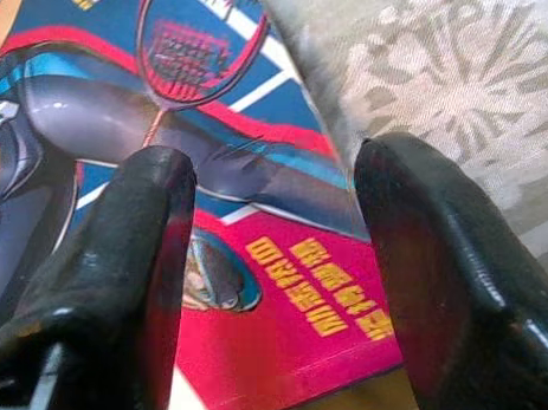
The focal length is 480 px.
The grey floral sheet at pixel x=489, y=71 appears at a camera distance of 12 cm.
In this image, the depth of the spot at x=540, y=8 is roughly 12 cm.
The depth of the spot at x=300, y=45 is 14 cm.
In camera coordinates, the spot at x=275, y=149 has a depth of 12 cm.
The Euclidean distance from the spot at x=540, y=8 to the grey floral sheet at pixel x=489, y=71 measures 2 cm.
In the depth comparison of the spot at x=443, y=230 and the spot at x=213, y=278, the closer one is the spot at x=443, y=230.
The spot at x=274, y=261 is at a depth of 11 cm.
In this image, the depth of the spot at x=250, y=386 is roughly 11 cm.
